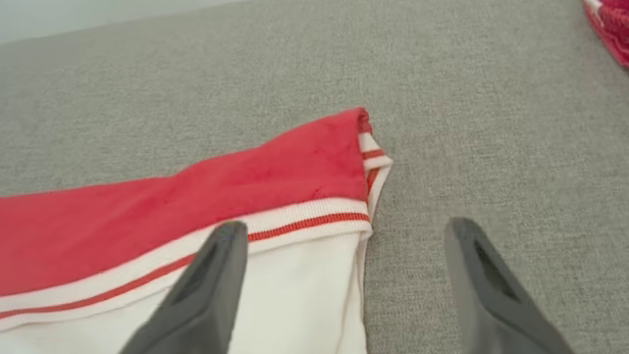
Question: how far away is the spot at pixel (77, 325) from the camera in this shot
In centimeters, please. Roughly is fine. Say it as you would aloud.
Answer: Nineteen centimetres

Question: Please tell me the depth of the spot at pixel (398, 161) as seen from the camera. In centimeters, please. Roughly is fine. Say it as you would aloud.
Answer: Twenty-two centimetres

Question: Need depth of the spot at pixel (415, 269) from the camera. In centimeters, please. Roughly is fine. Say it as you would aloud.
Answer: Eighteen centimetres

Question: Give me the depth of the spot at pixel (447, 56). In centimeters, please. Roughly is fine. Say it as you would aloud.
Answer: Twenty-eight centimetres

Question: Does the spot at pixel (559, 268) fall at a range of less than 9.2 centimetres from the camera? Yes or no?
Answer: No

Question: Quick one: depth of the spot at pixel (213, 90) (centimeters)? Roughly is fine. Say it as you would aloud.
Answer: Thirty centimetres

